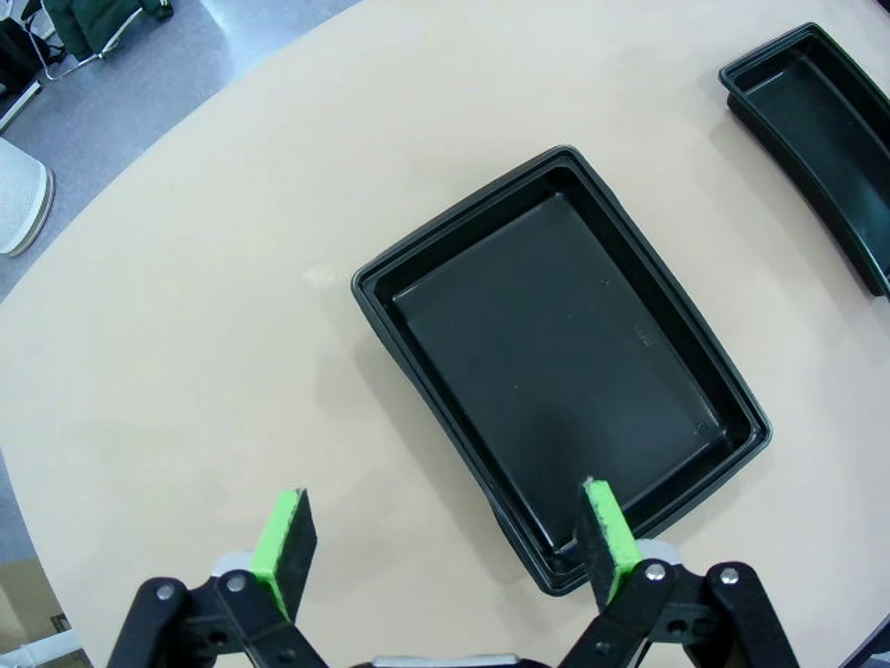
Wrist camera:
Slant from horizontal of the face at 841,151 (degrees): 0
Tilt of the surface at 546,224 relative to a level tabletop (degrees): 2
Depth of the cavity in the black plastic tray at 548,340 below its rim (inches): 1
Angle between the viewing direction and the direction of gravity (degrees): 12
